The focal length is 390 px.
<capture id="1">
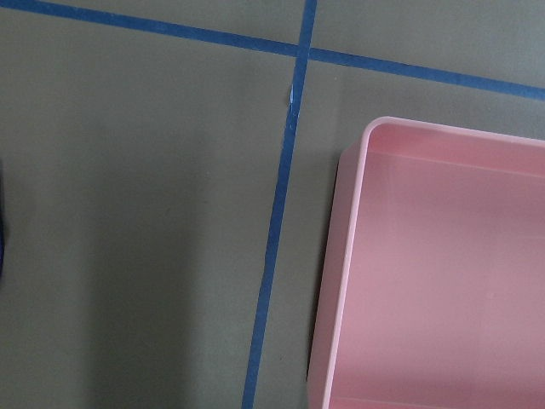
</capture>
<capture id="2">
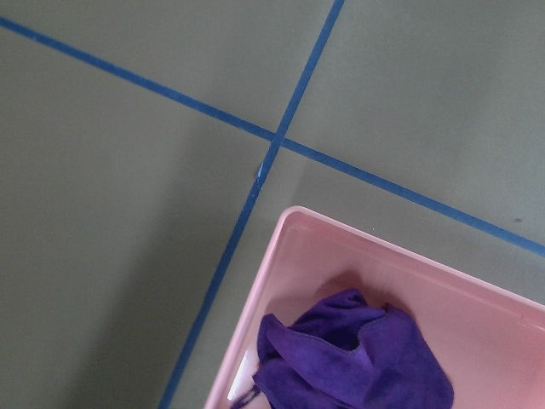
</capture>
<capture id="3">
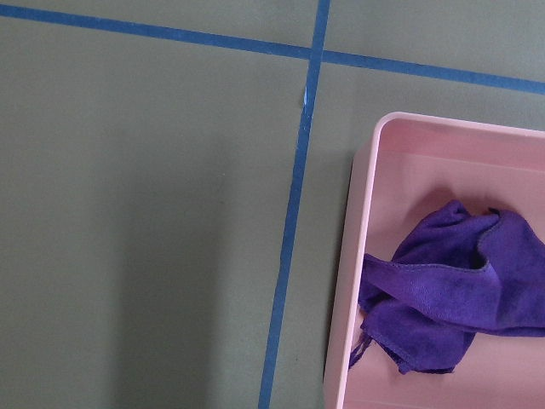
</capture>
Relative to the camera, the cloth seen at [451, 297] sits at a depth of 303 mm.
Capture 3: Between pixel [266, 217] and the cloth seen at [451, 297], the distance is 163 mm.
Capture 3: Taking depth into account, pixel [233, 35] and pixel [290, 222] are 172 mm apart.
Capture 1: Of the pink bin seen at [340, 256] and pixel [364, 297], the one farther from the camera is pixel [364, 297].
